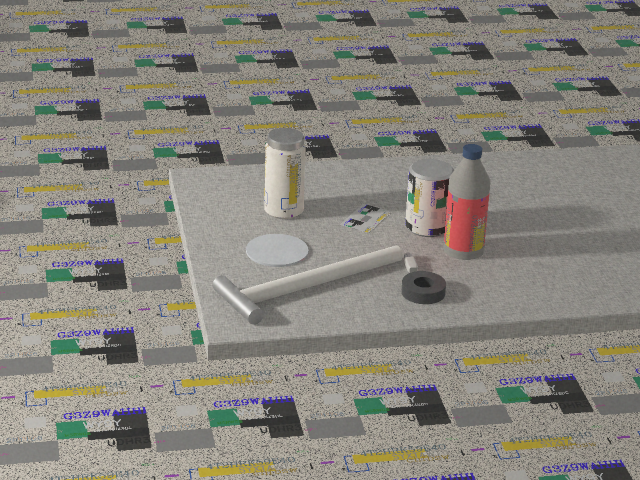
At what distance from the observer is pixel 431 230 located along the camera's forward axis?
2.616 meters

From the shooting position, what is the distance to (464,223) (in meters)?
2.533

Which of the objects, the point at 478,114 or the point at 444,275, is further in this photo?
the point at 478,114

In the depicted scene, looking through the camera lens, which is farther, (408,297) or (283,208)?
(283,208)

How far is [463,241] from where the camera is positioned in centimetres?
254.8

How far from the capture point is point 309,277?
8.064 ft

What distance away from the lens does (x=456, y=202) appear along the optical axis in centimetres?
252.2

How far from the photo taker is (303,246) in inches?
101.45

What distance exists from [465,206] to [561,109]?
2.562 meters

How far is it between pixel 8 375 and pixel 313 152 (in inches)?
54.00

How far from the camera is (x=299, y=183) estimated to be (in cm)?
263.5

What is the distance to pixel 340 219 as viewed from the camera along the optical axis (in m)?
2.668

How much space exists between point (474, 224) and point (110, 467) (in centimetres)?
117.7

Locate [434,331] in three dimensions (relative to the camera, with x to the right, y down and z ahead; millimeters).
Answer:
(171, 136, 2388)

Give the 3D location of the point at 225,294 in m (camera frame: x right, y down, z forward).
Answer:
(-0.142, 0.082, 2.414)

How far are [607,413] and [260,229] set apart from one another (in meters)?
1.272

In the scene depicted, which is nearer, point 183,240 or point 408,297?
point 408,297
